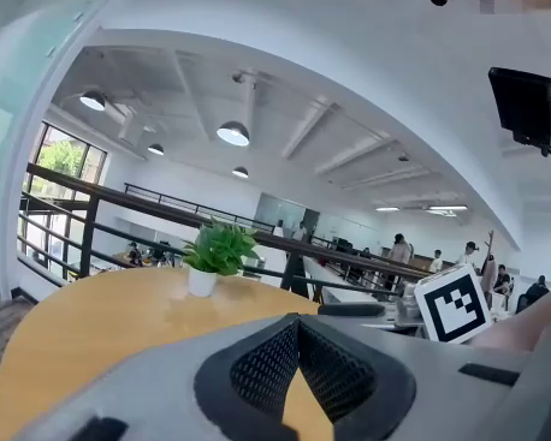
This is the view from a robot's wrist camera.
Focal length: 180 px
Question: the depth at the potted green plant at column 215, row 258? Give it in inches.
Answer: Maybe 23.6 inches.

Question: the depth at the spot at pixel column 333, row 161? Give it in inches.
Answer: Maybe 226.5 inches.

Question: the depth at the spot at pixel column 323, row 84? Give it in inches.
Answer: Maybe 45.7 inches.

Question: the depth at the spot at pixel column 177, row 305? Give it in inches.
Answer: Maybe 19.6 inches.

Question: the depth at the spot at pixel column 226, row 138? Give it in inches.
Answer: Maybe 111.5 inches.

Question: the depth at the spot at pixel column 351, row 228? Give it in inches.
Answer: Maybe 264.8 inches.

